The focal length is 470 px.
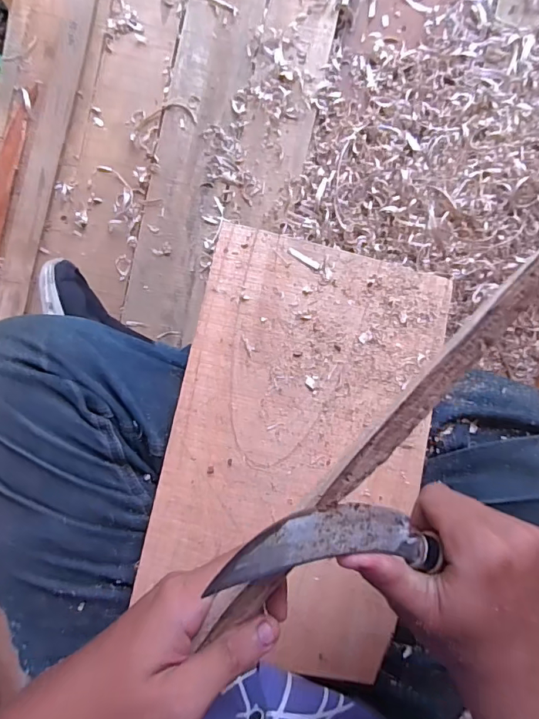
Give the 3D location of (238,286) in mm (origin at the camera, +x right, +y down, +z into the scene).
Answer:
(-25, -60, 382)

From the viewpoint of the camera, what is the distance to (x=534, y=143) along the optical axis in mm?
553

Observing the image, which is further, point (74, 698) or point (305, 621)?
point (305, 621)

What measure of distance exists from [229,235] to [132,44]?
0.34 meters

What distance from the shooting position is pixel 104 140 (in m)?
0.55

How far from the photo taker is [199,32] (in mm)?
549

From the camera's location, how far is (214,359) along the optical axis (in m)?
0.37

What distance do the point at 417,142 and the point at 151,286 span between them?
36.4cm

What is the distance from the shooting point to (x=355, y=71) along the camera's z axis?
22.06 inches

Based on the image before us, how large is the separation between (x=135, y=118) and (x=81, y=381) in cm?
36.8

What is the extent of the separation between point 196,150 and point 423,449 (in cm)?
42.4

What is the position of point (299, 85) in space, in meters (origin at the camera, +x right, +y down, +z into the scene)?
(0.036, -0.325, 0.552)

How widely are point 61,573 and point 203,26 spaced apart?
1.954 ft

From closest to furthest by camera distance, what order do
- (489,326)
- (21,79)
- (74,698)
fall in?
(489,326) → (74,698) → (21,79)

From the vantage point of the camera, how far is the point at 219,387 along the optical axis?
368 mm

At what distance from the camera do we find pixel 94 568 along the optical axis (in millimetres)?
357

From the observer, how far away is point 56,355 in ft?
1.12

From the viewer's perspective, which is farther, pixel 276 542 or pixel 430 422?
pixel 430 422

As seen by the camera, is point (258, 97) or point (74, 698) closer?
point (74, 698)

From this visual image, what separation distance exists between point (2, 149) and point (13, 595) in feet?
1.54

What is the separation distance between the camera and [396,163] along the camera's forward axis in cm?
55.5

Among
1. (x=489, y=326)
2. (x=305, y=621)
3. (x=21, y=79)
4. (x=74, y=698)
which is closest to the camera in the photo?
(x=489, y=326)

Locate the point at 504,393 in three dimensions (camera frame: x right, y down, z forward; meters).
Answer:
(0.201, 0.029, 0.398)
